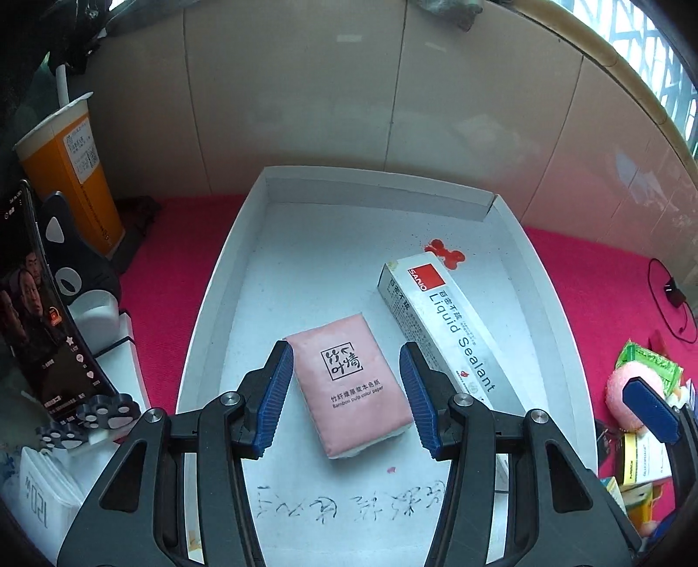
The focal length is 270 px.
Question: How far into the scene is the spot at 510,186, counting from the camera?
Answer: 10.2 in

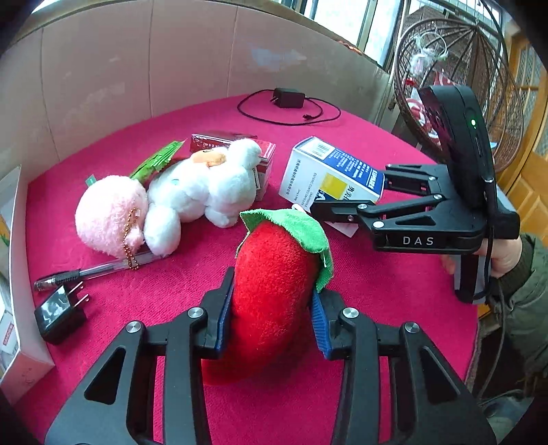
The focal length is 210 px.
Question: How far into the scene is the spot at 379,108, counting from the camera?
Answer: 63.9 in

